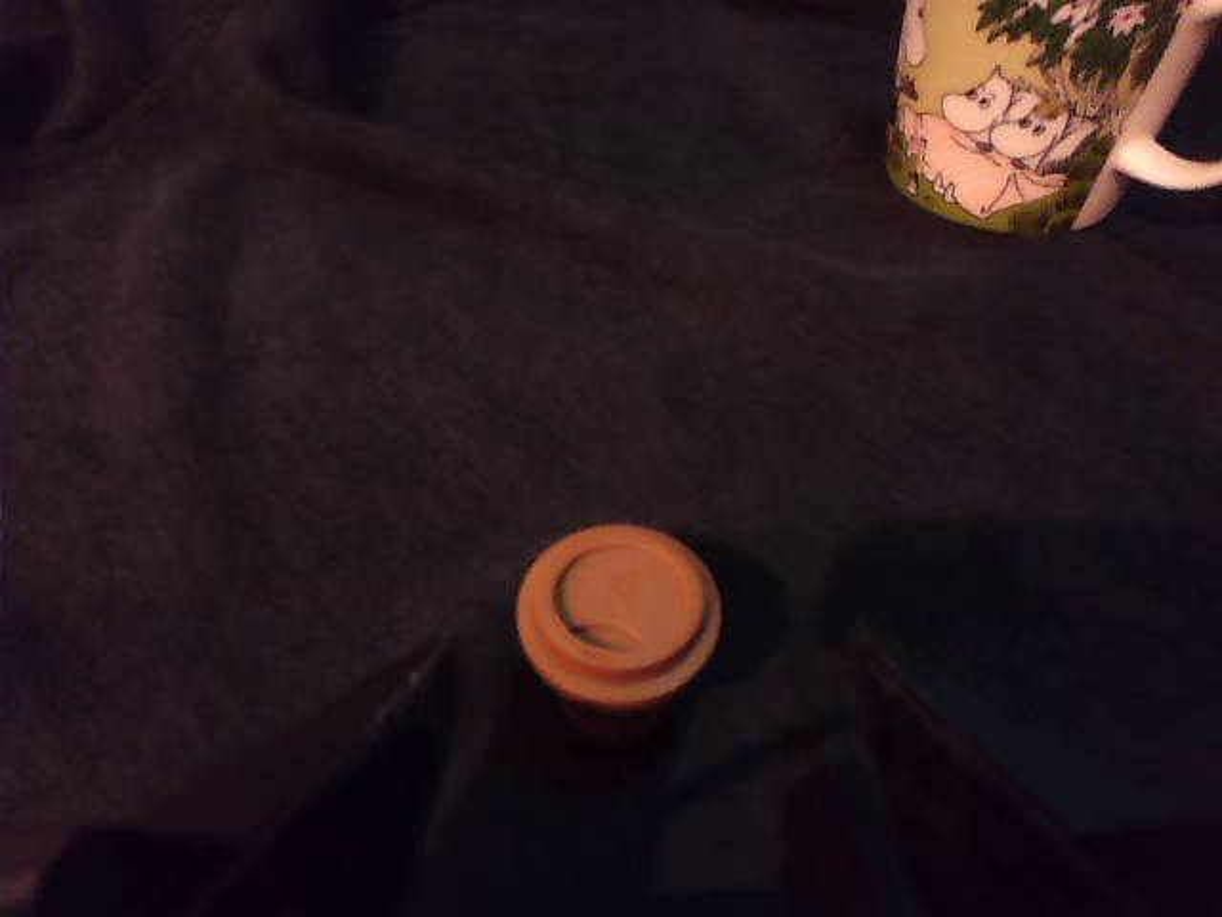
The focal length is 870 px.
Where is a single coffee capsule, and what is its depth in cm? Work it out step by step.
Pixel: (615, 619)
Opposite edges: (516, 618), (720, 618)
Size in pixels = 720 - 516 = 204 px
Actual size ~ 2.9 cm
Distance = focal length * actual size / size in pixels = 870 * 2.9 / 204 = 12.4 cm
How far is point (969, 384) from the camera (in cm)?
20.8
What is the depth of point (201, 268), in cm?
24.1
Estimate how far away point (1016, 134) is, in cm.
23.0
